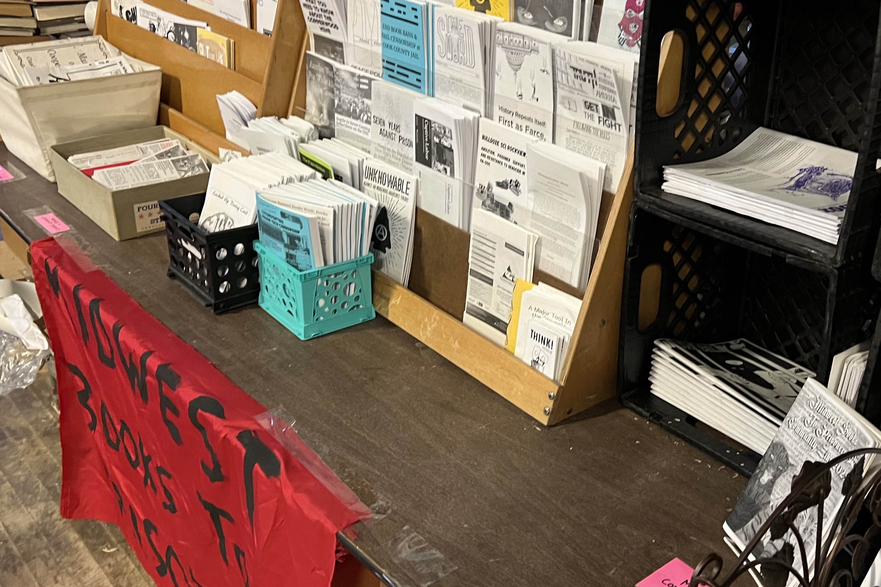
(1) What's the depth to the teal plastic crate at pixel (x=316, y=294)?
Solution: 4.6 ft.
